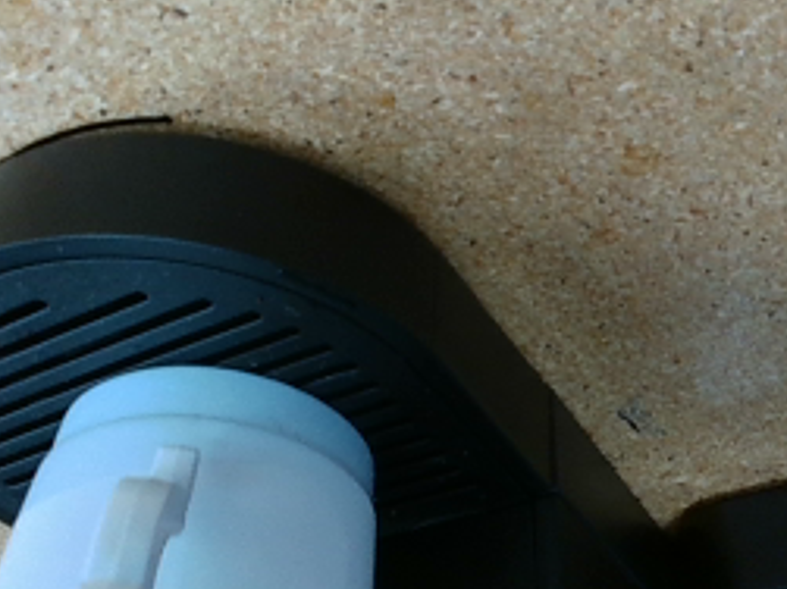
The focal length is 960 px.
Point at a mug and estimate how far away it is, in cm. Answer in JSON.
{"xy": [180, 562], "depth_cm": 15.0}
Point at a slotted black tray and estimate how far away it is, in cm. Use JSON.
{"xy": [195, 311], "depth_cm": 16.1}
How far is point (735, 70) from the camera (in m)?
0.15
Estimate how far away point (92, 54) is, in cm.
15.7
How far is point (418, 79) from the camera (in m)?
0.16
